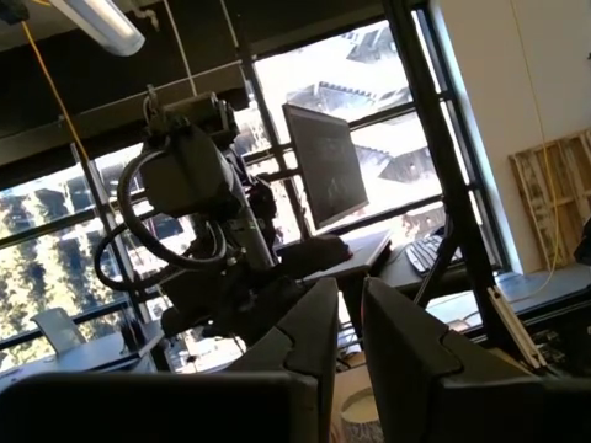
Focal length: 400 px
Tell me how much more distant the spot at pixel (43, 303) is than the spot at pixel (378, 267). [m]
2.14m.
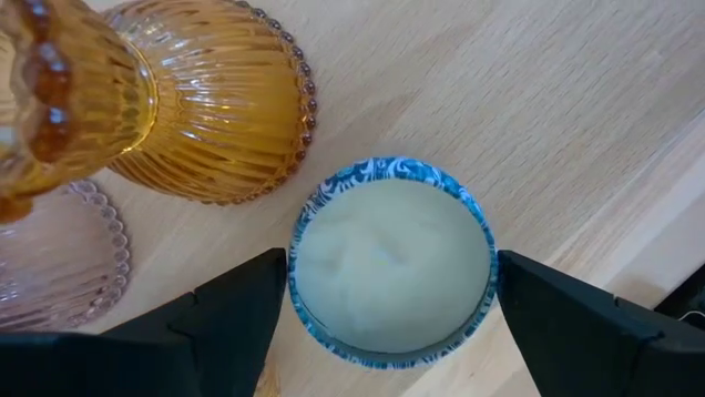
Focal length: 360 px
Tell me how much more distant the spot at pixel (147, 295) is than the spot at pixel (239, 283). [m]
0.07m.
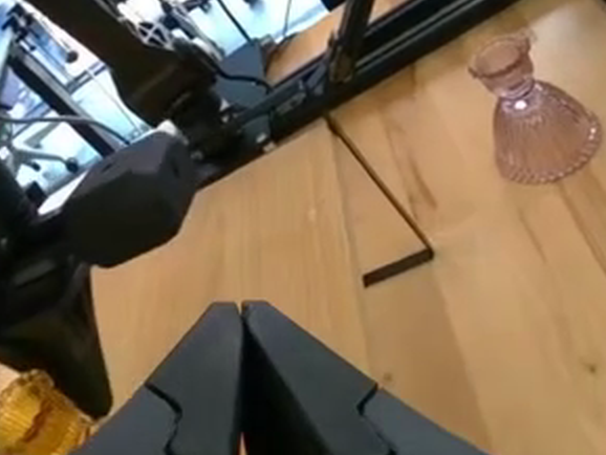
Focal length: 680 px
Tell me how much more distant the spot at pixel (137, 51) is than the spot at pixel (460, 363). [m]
0.14m.
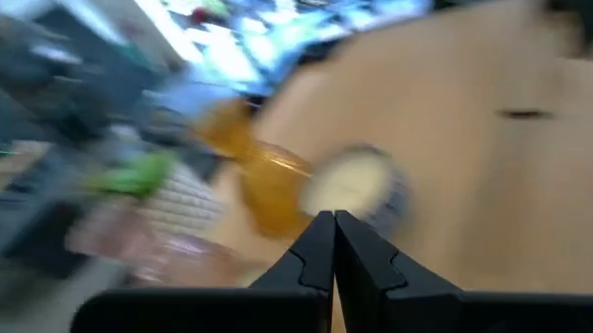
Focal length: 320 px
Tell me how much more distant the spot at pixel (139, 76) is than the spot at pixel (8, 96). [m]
0.66m.
